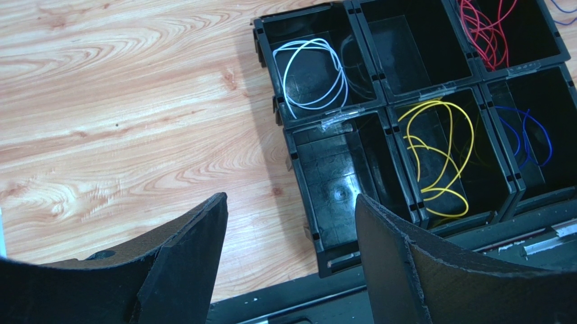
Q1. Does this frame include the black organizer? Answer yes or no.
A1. yes

